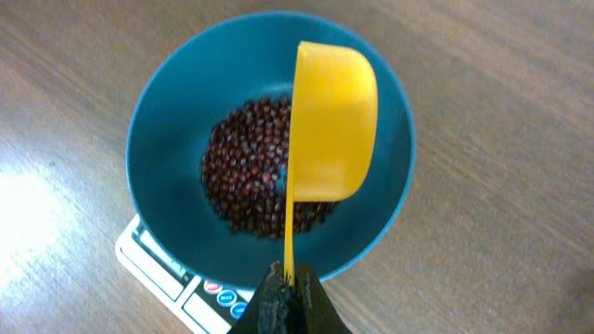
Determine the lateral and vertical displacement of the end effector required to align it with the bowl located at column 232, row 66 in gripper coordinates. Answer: Left 47 millimetres; up 46 millimetres
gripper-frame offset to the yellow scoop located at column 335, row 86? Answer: Right 15 millimetres; up 52 millimetres; forward 42 millimetres
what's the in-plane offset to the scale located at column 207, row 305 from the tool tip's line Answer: Left 69 millimetres; down 127 millimetres
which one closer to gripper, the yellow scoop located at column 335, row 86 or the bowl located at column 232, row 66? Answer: The yellow scoop
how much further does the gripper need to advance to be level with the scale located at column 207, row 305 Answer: 97 millimetres
